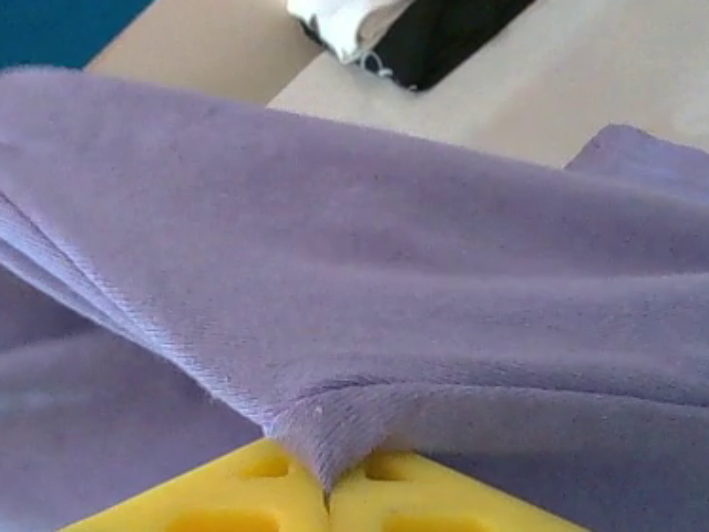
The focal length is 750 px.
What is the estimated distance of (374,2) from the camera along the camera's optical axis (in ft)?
1.858

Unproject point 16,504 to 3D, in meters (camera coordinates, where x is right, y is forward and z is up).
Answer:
(-0.059, 0.130, -0.042)

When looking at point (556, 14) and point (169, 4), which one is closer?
point (556, 14)

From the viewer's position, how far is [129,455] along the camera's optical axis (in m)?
0.129

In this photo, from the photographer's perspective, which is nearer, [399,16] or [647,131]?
[647,131]

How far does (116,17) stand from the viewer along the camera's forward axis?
0.687m

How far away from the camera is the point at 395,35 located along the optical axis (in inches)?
22.48

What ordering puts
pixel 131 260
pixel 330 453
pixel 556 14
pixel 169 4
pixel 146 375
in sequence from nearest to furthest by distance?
pixel 330 453 < pixel 131 260 < pixel 146 375 < pixel 556 14 < pixel 169 4

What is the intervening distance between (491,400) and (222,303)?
0.126ft

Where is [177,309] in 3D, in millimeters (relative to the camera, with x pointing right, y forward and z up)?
(-24, 100, -6)

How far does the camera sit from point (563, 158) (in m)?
0.459

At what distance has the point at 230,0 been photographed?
73.4 cm

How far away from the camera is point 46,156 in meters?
0.118

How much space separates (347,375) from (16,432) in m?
0.070

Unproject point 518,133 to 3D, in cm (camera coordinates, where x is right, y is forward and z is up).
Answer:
(10.8, 49.3, 8.8)

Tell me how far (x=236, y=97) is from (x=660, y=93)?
0.464 metres

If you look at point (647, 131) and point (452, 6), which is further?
point (452, 6)

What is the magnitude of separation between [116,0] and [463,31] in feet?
1.113

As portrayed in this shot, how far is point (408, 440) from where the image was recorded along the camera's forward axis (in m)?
0.093

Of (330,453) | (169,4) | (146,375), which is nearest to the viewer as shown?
(330,453)

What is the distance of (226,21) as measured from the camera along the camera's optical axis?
0.740m

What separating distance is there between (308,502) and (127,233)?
5.4 centimetres

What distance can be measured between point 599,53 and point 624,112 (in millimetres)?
64
